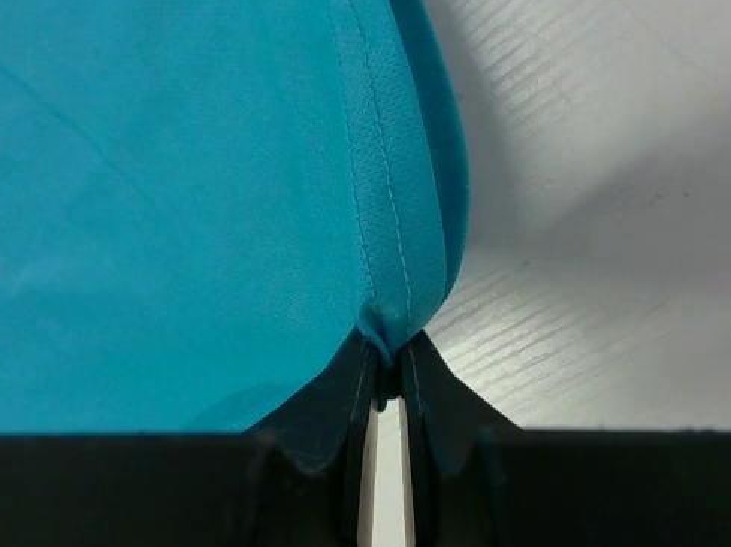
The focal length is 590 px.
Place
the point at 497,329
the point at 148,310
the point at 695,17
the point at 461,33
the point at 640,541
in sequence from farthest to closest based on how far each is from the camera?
the point at 148,310, the point at 497,329, the point at 461,33, the point at 695,17, the point at 640,541

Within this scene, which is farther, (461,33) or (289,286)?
(289,286)

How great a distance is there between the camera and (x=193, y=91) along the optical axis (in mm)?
198

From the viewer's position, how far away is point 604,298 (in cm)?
16.4

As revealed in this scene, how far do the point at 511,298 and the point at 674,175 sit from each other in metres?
0.056

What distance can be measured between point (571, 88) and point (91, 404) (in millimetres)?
223

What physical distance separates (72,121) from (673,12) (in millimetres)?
197

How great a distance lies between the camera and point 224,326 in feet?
0.730

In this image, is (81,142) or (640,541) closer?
(640,541)

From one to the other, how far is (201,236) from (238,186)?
0.024 m

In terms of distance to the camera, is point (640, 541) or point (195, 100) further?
point (195, 100)

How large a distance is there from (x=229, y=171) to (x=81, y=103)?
0.062m

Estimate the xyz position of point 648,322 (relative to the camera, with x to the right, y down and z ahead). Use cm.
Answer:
(7.9, 1.4, 16.1)

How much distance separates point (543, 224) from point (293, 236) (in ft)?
0.277

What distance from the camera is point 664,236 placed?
15.3 cm

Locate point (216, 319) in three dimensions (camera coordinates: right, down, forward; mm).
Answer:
(-56, 17, 223)

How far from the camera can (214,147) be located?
20.1 centimetres

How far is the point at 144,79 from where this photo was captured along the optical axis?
0.202 metres

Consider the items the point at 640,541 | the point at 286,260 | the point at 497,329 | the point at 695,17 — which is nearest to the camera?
the point at 640,541

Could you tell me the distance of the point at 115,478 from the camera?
0.108ft

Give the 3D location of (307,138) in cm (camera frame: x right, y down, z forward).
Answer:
(-1.9, -4.4, 19.1)

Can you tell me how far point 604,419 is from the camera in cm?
17.5

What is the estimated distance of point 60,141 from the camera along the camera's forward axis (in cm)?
22.0
